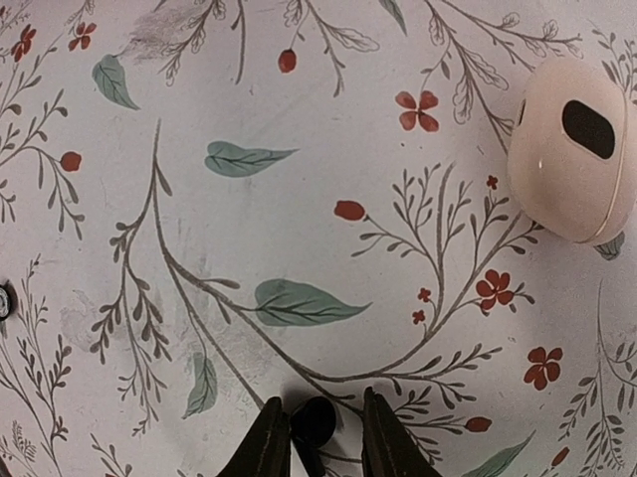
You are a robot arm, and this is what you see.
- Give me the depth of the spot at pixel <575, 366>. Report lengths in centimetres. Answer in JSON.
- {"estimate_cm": 9.0}
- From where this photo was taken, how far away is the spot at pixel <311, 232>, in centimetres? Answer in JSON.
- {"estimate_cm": 9.4}
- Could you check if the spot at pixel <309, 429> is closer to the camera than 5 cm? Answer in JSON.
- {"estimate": false}
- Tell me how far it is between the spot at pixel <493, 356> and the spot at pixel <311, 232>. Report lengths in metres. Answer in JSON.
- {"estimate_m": 0.069}
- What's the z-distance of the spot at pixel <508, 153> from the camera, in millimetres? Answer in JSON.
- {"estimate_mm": 91}
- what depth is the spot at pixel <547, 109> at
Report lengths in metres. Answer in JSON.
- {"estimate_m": 0.070}
